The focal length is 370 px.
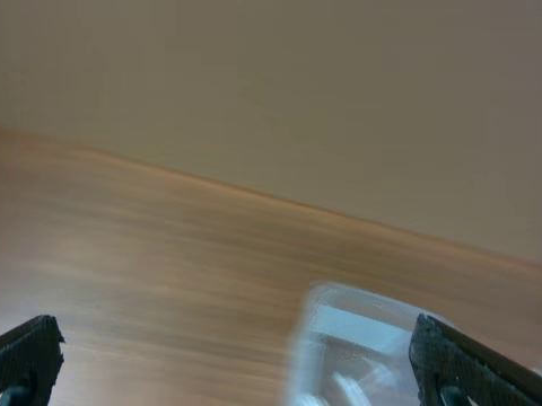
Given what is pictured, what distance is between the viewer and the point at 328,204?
542 mm

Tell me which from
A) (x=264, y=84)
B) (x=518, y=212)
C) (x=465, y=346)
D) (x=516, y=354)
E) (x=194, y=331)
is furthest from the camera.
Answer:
(x=518, y=212)

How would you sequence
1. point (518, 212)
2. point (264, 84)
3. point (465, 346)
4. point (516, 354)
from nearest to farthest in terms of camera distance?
point (465, 346) → point (264, 84) → point (516, 354) → point (518, 212)

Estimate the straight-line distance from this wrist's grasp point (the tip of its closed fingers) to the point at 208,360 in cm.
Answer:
31.1

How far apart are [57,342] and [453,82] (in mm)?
411

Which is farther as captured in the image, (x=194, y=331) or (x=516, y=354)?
(x=516, y=354)

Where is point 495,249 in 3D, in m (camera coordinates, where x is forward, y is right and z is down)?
(0.560, 0.323, 0.068)

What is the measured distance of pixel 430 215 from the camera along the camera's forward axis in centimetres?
53.0

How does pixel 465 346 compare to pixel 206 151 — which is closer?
pixel 465 346

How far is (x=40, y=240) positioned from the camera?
416mm

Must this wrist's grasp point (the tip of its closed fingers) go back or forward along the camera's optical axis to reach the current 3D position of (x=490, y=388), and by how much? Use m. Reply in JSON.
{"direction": "back", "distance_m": 0.025}

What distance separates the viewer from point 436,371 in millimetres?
87

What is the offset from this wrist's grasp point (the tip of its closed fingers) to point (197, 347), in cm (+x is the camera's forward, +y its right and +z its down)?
(28.3, -6.8, 11.8)

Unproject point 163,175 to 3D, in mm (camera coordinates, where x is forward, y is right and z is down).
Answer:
(528, -159, -41)

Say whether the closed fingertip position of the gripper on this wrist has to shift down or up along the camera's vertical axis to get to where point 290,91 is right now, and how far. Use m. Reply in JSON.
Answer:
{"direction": "up", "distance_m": 0.160}

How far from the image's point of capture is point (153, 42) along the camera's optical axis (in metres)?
0.394

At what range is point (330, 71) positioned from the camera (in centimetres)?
39.3

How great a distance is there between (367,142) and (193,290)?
27.2 centimetres

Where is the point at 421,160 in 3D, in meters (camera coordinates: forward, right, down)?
(0.462, 0.181, -0.051)

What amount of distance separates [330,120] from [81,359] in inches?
14.58

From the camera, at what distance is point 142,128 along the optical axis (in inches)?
19.18

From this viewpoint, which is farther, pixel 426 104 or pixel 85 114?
pixel 85 114

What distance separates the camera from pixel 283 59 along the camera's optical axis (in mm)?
389

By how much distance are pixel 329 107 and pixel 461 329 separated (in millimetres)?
313

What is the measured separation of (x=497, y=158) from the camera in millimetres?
444

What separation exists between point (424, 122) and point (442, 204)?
0.139m

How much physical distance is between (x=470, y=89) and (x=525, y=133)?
0.284ft
